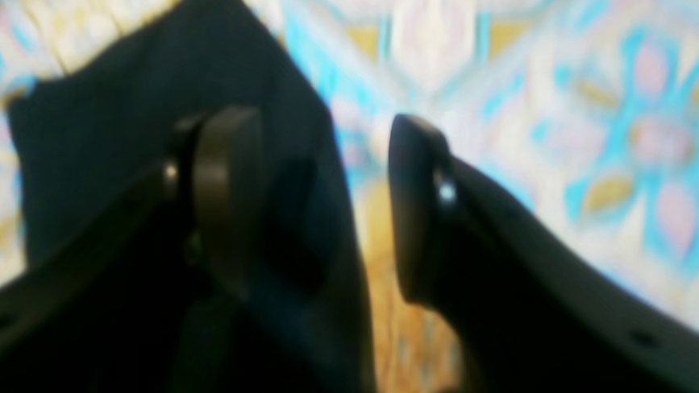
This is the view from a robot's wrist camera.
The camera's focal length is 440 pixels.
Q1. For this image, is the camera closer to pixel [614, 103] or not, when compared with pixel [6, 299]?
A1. No

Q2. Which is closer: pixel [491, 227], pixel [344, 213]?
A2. pixel [491, 227]

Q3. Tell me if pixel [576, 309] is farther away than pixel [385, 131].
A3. No

